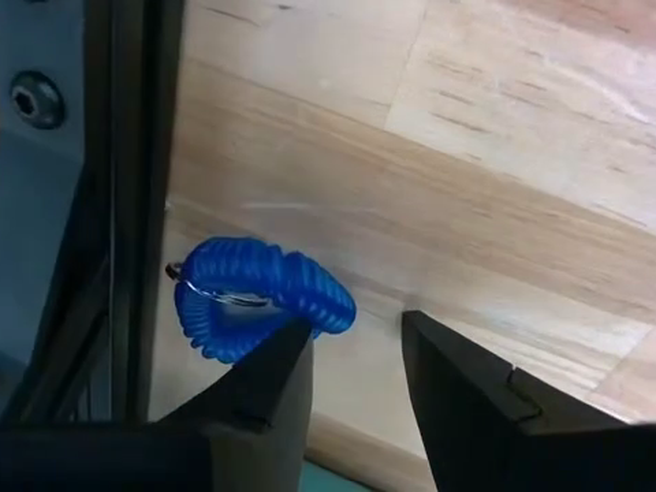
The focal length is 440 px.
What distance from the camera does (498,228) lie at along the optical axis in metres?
0.090

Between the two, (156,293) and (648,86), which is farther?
(156,293)

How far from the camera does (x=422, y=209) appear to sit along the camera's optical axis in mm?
93

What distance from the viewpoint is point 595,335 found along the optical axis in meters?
0.096

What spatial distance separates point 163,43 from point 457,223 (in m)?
0.068

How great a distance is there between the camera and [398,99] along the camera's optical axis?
0.083 metres

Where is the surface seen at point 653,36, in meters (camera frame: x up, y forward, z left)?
(0.032, 0.068, -0.050)

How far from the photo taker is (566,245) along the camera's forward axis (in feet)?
0.288

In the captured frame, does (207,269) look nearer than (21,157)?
No

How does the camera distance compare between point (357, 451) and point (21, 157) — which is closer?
point (21, 157)

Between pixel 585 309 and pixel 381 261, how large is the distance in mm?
44

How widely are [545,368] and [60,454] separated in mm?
100

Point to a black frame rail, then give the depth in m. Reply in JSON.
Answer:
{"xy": [127, 205], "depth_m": 0.096}

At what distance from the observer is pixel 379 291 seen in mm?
106

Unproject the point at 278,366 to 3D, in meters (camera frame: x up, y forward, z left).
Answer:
(-0.020, 0.074, 0.008)

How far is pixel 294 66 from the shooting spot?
0.280 ft

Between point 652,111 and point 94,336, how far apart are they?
122 millimetres

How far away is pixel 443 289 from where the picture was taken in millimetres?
100
